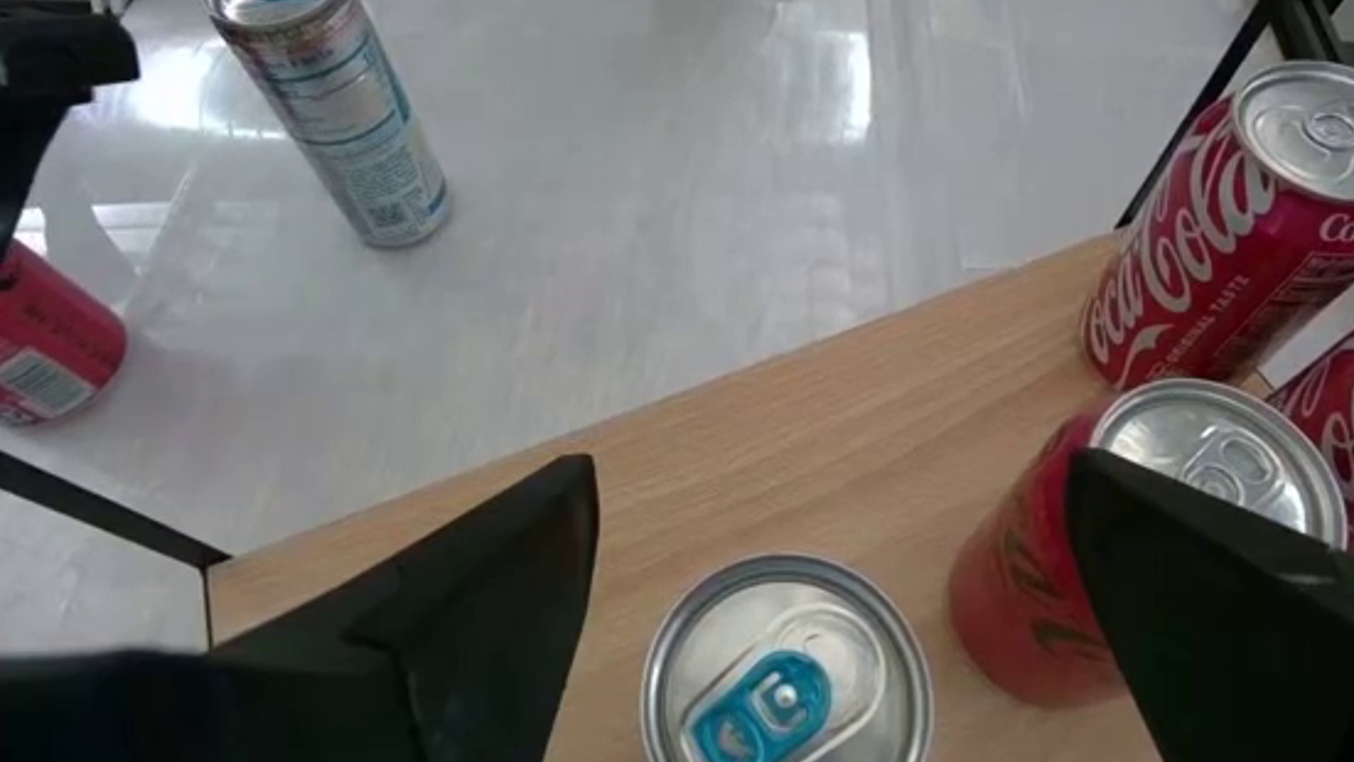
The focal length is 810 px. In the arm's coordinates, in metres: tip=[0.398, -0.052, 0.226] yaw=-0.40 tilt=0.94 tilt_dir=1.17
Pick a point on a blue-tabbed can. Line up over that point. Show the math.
Blue-tabbed can: at (785, 687)
Spot straight below the gripper: (810, 600)
Error right in the picture ≈ -0.005 m
Error up in the picture ≈ -0.014 m
Picture right, in the arm's axes = (cos(yaw), sin(yaw)) = (cos(-0.40), sin(-0.40)) = (0.921, -0.389)
Picture up, in the arm's axes = (-sin(yaw), cos(yaw)) = (0.389, 0.921)
Move = error right · picture right + error up · picture up = -0.005 · (0.921, -0.389) + (-0.014) · (0.389, 0.921) = (-0.010, -0.011) m
New position = tip + move = (0.398, -0.052) + (-0.010, -0.011) = (0.388, -0.063) m
Length of the move = √((-0.010)² + (-0.011)²) = 0.015 m
Lined up before moving (within 0.02 m)? 0.015 < 0.02, so yes
